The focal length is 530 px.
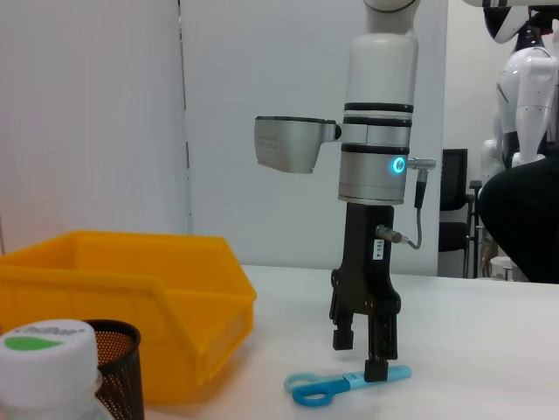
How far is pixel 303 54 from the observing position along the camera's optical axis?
797 mm

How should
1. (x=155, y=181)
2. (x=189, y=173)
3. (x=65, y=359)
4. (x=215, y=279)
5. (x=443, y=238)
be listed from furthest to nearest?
(x=443, y=238)
(x=189, y=173)
(x=155, y=181)
(x=215, y=279)
(x=65, y=359)

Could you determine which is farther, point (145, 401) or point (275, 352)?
point (275, 352)

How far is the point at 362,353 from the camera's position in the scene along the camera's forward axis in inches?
21.68

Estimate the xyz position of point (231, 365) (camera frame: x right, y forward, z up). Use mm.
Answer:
(-42, 533, -153)

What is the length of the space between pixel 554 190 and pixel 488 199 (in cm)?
12.8

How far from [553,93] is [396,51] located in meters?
1.562

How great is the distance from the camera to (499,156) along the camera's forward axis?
2.139 metres

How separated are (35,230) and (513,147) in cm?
177.0

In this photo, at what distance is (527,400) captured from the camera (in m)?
0.456

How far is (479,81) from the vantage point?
246.3 cm

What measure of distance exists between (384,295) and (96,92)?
0.424m

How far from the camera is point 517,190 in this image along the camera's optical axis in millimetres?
1116

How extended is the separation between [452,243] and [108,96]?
209.9cm

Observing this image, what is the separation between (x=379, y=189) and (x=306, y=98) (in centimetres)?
41.5

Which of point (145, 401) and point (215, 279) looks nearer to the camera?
point (145, 401)

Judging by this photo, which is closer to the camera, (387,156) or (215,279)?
(387,156)

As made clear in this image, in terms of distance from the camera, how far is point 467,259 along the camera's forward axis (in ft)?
8.264

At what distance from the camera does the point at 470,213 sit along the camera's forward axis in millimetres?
2572

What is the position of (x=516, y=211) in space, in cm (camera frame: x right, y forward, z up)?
(50.2, 111.0, 0.2)

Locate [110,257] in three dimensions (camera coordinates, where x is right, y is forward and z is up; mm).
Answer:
(-179, 588, -50)

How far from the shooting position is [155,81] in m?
0.783

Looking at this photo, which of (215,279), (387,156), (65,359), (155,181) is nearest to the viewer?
(65,359)
